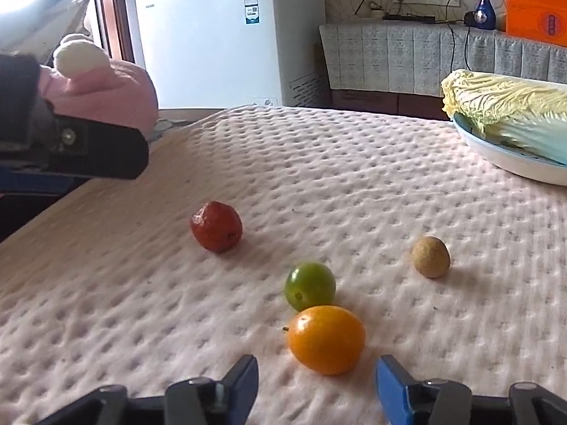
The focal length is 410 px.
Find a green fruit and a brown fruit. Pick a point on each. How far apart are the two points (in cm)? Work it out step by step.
Green fruit: pixel (309, 286), depth ≈ 20.5 cm
Brown fruit: pixel (431, 256), depth ≈ 22.3 cm
Gap across the image ≈ 7.0 cm
Depth gap = 22.3 - 20.5 = 1.8 cm
Total distance = √(gap across the image² + depth gap²) = √(7.0² + 1.8²) = 7.2 cm
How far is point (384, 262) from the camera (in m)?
0.25
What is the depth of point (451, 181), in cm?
33.3
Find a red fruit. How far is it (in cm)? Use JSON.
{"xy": [217, 226], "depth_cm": 25.3}
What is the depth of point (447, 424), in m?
0.07
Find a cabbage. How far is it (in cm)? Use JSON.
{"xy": [529, 116], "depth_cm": 32.9}
